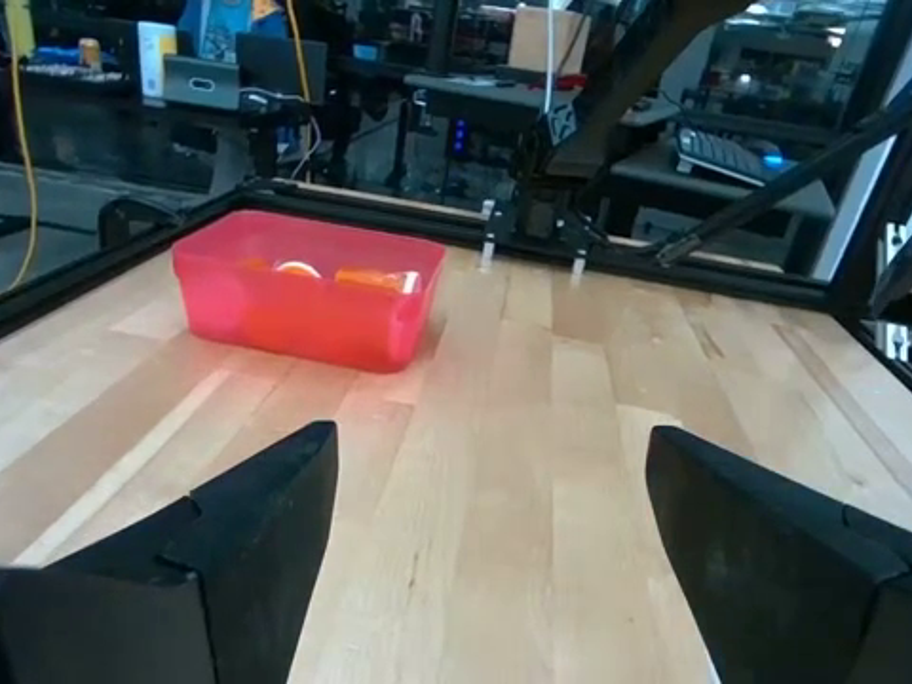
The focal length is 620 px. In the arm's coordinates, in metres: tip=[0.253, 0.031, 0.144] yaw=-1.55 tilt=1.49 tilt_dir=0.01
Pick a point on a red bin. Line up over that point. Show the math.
Red bin: pixel (346, 323)
Where the gripper would land: below the picture
Error right in the picture ≈ -0.059 m
Error up in the picture ≈ 0.299 m
Picture right, in the arm's axes = (cos(yaw), sin(yaw)) = (cos(-1.55), sin(-1.55)) = (0.021, -1.000)
Picture up, in the arm's axes = (-sin(yaw), cos(yaw)) = (1.000, 0.021)
Move = error right * picture right + error up * picture up = -0.059 * (0.021, -1.000) + 0.299 * (1.000, 0.021) = (0.298, 0.065) m
Goal = tip + move = (0.253, 0.031) + (0.298, 0.065) = (0.551, 0.096) m
Distance to move = sqrt(0.298^2 + 0.065^2) = 0.305 m
Lined up before the move (within 0.02 m)? 0.305 >= 0.02, so no
